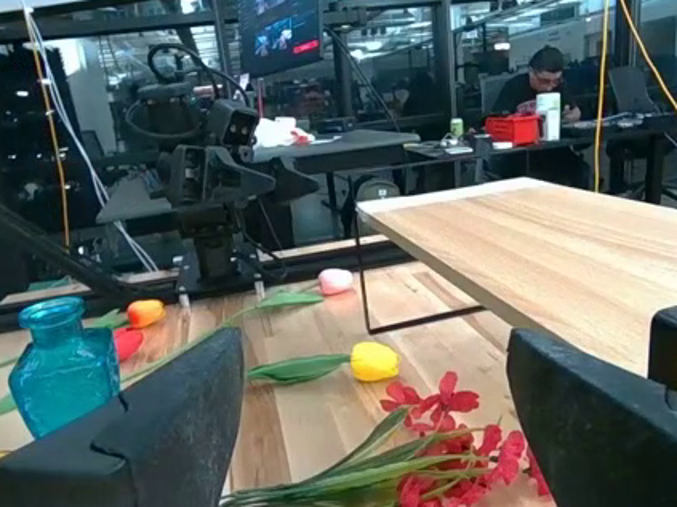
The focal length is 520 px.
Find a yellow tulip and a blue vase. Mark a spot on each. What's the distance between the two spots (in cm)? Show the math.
Yellow tulip: at (373, 359), depth ≈ 47.7 cm
Blue vase: at (63, 379), depth ≈ 38.0 cm
Gap in the image plane ≈ 23.6 cm
Depth gap = 47.7 - 38.0 = 9.7 cm
Straight-line distance = √(gap in the image plane² + depth gap²) = √(23.6² + 9.7²) = 25.5 cm
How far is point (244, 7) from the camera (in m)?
1.60
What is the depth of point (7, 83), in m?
3.56
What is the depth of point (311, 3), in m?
1.25
